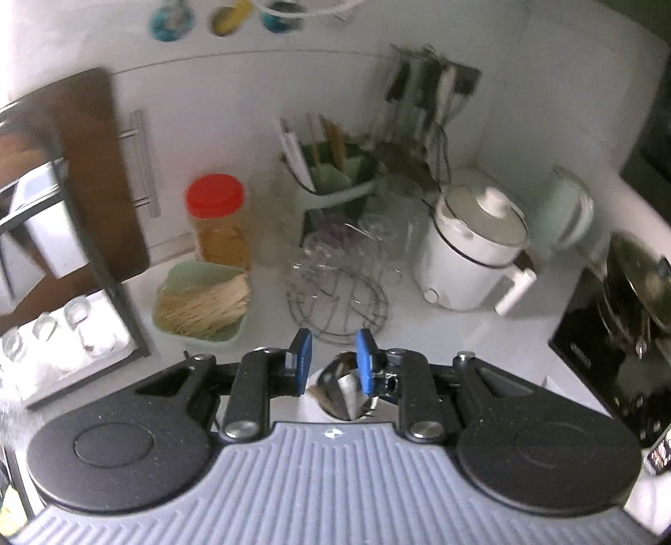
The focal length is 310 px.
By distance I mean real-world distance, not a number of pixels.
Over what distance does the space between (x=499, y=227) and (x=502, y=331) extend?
220mm

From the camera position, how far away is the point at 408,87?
51.3 cm

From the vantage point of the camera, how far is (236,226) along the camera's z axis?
460 mm

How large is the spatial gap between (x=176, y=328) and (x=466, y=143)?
959mm

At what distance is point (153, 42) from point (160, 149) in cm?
15.9

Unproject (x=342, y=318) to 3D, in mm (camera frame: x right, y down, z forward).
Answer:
(12, 86, 504)

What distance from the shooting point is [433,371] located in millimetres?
90

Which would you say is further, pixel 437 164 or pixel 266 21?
pixel 437 164

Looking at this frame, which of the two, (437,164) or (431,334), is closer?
(431,334)

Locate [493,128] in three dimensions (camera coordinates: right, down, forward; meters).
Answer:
(0.548, -0.474, 0.915)

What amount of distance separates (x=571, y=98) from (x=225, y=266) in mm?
1045

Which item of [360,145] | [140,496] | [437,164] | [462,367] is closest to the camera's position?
[140,496]

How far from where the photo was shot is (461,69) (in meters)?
0.64

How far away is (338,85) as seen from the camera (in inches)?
19.42

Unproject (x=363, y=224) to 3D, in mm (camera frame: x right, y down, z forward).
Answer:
(44, -64, 482)

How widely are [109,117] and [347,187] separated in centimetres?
39.1

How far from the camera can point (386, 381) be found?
97 millimetres

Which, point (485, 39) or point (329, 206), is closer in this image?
point (329, 206)

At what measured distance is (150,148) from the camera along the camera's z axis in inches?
14.29

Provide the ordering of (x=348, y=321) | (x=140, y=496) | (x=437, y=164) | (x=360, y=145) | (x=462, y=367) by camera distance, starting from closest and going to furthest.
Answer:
(x=140, y=496), (x=462, y=367), (x=348, y=321), (x=360, y=145), (x=437, y=164)

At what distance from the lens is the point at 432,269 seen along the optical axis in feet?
1.73

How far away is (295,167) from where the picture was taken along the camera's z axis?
0.46 m

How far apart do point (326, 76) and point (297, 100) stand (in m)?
0.07
